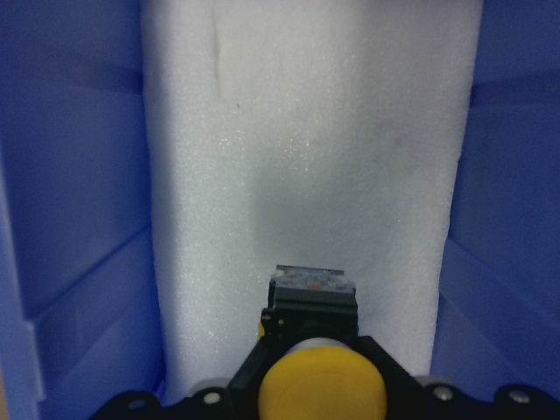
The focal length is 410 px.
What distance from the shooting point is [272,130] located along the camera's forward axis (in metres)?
0.216

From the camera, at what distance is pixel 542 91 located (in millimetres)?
154

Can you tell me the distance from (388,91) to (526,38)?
0.064 meters

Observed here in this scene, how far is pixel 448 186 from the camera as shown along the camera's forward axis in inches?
8.74

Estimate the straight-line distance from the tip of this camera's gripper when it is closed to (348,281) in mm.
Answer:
35

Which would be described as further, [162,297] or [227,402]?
[162,297]

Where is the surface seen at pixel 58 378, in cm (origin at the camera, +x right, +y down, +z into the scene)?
(-8.2, 6.1, 14.8)

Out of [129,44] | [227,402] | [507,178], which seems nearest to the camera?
[227,402]

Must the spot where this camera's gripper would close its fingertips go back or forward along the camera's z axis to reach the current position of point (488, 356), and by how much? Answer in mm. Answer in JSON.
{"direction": "forward", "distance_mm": 23}

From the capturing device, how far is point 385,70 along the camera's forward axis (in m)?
0.209

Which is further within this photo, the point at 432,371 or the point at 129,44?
the point at 129,44

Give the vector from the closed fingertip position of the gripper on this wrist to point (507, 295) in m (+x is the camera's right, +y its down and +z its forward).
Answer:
(0.082, -0.022, 0.010)

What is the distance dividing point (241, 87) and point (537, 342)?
0.173 metres

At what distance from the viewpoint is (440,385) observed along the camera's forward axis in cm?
11.7

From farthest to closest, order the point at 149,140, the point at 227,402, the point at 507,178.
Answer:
the point at 149,140 > the point at 507,178 > the point at 227,402

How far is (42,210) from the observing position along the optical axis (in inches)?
5.38

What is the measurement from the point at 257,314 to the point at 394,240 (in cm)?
9.0

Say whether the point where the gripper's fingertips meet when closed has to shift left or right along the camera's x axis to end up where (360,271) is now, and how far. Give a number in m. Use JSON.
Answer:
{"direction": "right", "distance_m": 0.032}

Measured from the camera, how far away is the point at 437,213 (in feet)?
0.740

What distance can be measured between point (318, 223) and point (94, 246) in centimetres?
11.4

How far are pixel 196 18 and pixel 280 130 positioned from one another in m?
0.070

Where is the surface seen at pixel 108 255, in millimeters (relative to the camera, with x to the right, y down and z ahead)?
(-79, 20, 185)

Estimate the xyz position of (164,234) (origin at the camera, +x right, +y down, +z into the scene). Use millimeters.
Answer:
(-67, 13, 228)

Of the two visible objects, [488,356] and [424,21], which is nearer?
[488,356]

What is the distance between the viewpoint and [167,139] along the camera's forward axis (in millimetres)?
218

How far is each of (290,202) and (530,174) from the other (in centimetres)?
11.4

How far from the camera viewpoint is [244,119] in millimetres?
215
